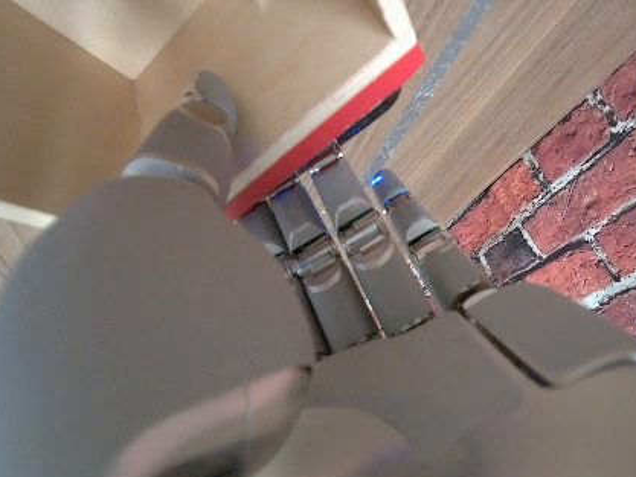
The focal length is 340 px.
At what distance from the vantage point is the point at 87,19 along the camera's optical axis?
0.530ft

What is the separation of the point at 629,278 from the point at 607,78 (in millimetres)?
218

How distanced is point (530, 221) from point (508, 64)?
9.94 inches

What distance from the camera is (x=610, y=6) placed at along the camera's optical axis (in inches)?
10.73

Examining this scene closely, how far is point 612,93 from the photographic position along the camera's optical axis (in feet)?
1.203

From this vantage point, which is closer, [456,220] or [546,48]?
[546,48]

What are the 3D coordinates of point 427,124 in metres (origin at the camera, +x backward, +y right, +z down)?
(-0.315, 0.104, -0.097)

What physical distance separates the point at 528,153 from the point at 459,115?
205mm

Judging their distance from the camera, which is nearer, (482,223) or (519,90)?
(519,90)

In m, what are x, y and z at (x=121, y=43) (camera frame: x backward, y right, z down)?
(-0.173, -0.089, -0.082)

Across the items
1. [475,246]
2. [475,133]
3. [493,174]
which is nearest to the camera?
[475,133]

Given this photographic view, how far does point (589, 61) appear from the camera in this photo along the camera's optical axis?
1.070 ft

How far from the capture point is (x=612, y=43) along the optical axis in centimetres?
31.7

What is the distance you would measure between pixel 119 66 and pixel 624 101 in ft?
1.578

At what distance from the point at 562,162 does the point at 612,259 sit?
0.423ft

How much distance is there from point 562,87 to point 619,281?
23.1 centimetres

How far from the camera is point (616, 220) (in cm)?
38.0

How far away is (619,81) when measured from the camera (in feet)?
1.183

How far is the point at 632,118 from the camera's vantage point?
14.02 inches

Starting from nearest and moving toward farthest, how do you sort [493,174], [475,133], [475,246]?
[475,133] → [493,174] → [475,246]

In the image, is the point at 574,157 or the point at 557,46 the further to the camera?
the point at 574,157

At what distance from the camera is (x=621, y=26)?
0.982 ft

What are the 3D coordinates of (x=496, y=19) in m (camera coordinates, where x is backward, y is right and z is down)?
(-0.239, 0.128, -0.143)
